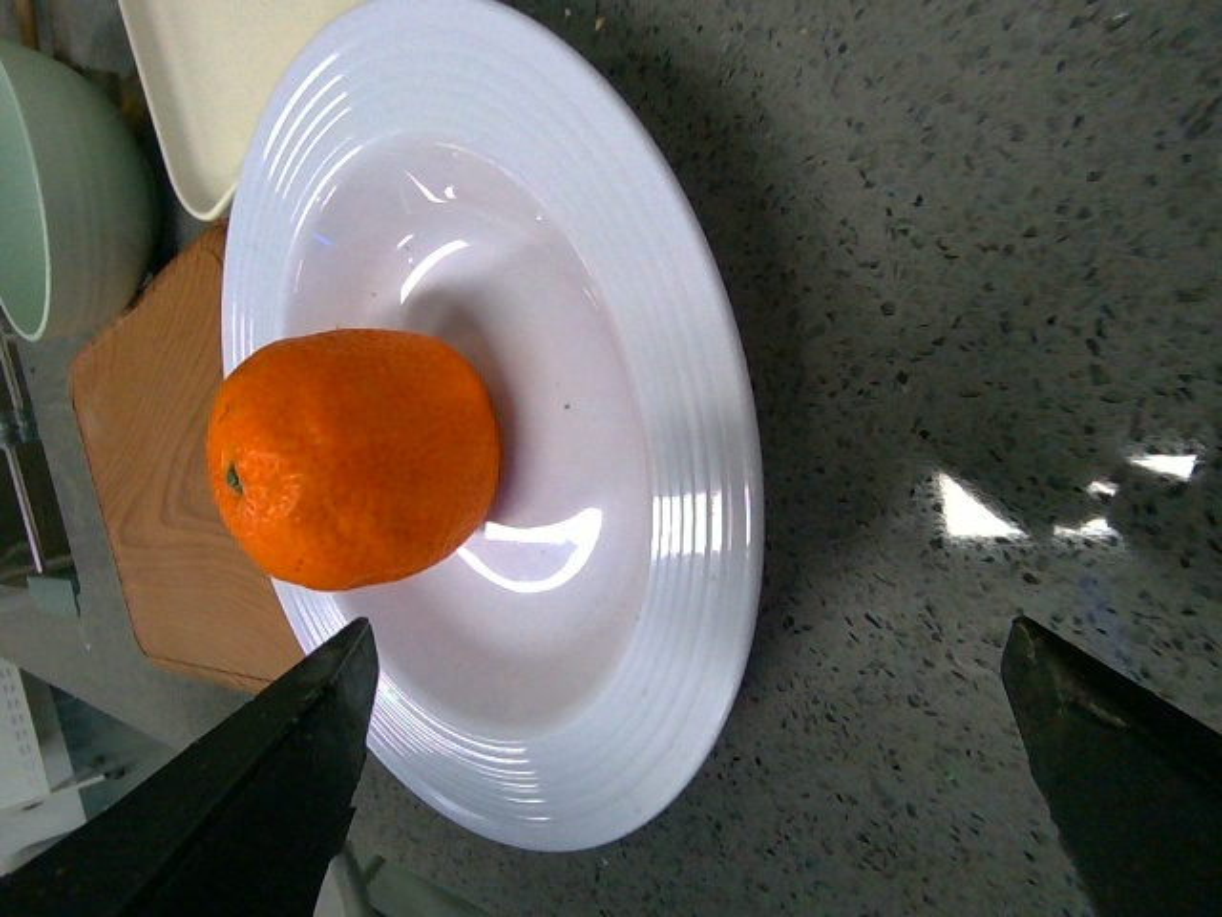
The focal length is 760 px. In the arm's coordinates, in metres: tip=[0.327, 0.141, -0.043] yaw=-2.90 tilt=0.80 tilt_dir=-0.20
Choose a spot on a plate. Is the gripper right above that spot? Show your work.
Plate: at (451, 182)
Where the gripper would land: (897, 527)
Error right in the image ≈ -0.108 m
Error up in the image ≈ 0.073 m
Image right, in the arm's axes = (cos(yaw), sin(yaw)) = (cos(-2.90), sin(-2.90)) = (-0.971, -0.239)
Image up, in the arm's axes = (-sin(yaw), cos(yaw)) = (0.239, -0.971)
Move = error right × image right + error up × image up = -0.108 × (-0.971, -0.239) + 0.073 × (0.239, -0.971) = (0.122, -0.045) m
Target = tip + move = (0.327, 0.141) + (0.122, -0.045) = (0.449, 0.096) m
Distance to move = √(0.122² + (-0.045)²) = 0.130 m
Lined up (within 0.02 m)? 0.130 ≥ 0.02, so no
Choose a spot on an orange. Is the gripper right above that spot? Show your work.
Orange: at (354, 444)
Where the gripper would land: (897, 527)
Error right in the image ≈ -0.103 m
Error up in the image ≈ 0.011 m
Image right, in the arm's axes = (cos(yaw), sin(yaw)) = (cos(-2.90), sin(-2.90)) = (-0.971, -0.239)
Image up, in the arm's axes = (-sin(yaw), cos(yaw)) = (0.239, -0.971)
Move = error right × image right + error up × image up = -0.103 × (-0.971, -0.239) + 0.011 × (0.239, -0.971) = (0.103, 0.014) m
Target = tip + move = (0.327, 0.141) + (0.103, 0.014) = (0.430, 0.155) m
Distance to move = √(0.103² + 0.014²) = 0.104 m
Lined up (within 0.02 m)? 0.104 ≥ 0.02, so no
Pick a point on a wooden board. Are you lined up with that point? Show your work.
Wooden board: at (205, 616)
Where the gripper would land: (897, 527)
Error right in the image ≈ -0.366 m
Error up in the image ≈ -0.125 m
Image right, in the arm's axes = (cos(yaw), sin(yaw)) = (cos(-2.90), sin(-2.90)) = (-0.971, -0.239)
Image up, in the arm's axes = (-sin(yaw), cos(yaw)) = (0.239, -0.971)
Move = error right × image right + error up × image up = -0.366 × (-0.971, -0.239) + (-0.125) × (0.239, -0.971) = (0.326, 0.209) m
Target = tip + move = (0.327, 0.141) + (0.326, 0.209) = (0.653, 0.350) m
Distance to move = √(0.326² + 0.209²) = 0.387 m
Lined up (within 0.02 m)? 0.387 ≥ 0.02, so no
